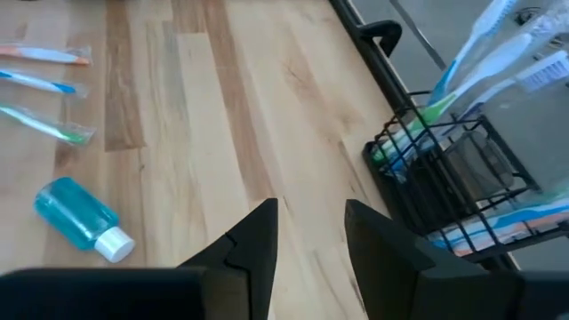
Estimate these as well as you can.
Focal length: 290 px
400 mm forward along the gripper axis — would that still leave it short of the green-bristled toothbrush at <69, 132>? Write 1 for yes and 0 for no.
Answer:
0
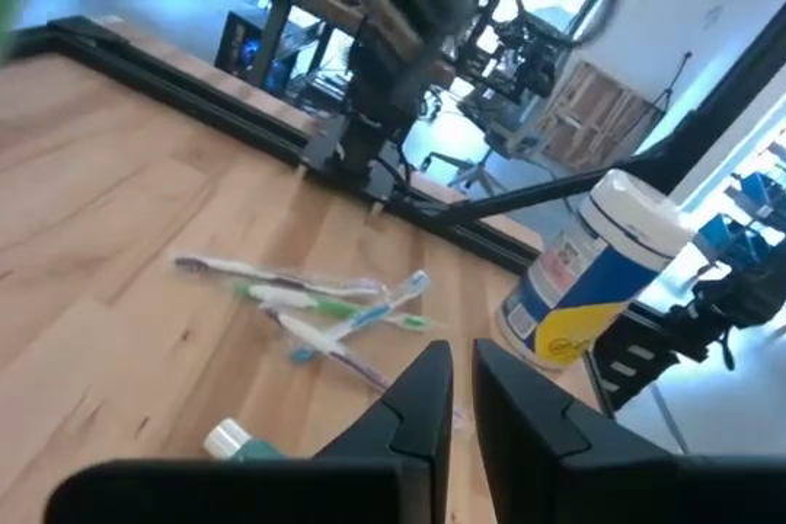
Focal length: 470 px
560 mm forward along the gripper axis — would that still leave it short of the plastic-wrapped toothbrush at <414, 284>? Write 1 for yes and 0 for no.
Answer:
0
